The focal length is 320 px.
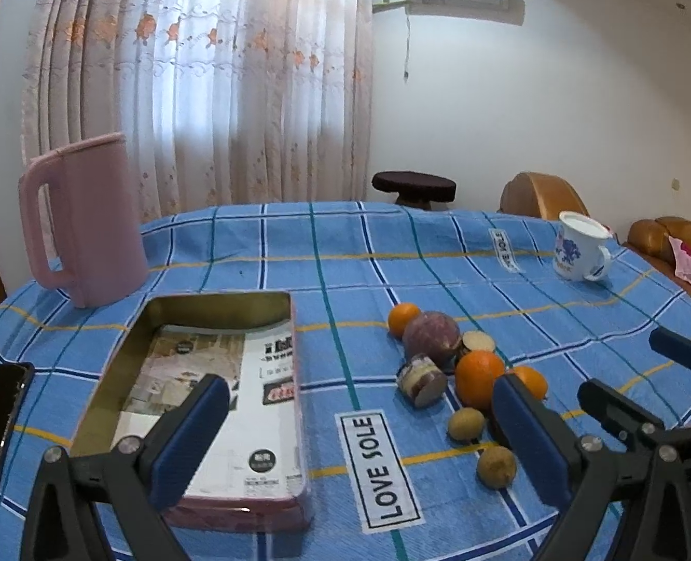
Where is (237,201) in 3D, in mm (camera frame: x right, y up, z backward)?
(-516, 376, -1418)

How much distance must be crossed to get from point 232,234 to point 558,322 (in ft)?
1.54

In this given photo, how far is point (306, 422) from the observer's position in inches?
8.50

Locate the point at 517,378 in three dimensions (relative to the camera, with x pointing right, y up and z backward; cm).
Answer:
(6.1, -3.5, -9.7)

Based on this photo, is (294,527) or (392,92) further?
(392,92)

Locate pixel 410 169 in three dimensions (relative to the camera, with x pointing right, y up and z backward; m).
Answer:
(0.538, 0.942, -2.526)

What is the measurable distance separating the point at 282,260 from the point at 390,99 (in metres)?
2.43

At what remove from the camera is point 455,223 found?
0.50 m

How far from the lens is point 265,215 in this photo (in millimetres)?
475

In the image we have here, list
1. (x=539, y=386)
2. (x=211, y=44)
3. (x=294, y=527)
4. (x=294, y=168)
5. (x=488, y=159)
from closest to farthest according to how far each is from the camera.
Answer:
(x=294, y=527) → (x=539, y=386) → (x=211, y=44) → (x=294, y=168) → (x=488, y=159)

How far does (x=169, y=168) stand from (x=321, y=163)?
4.021 feet

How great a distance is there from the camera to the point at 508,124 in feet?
6.77

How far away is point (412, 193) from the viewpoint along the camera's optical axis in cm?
208.7

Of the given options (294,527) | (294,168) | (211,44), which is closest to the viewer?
(294,527)

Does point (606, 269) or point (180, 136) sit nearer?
point (606, 269)

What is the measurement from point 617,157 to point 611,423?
291.7 centimetres

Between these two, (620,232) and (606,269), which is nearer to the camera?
(606,269)

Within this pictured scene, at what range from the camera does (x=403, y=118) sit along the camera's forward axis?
236.3cm

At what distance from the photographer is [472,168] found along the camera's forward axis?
2.33 meters

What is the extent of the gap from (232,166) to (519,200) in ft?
4.93

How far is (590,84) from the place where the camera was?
1.60m

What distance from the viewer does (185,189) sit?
1151 millimetres

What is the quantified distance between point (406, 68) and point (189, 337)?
2.68 metres
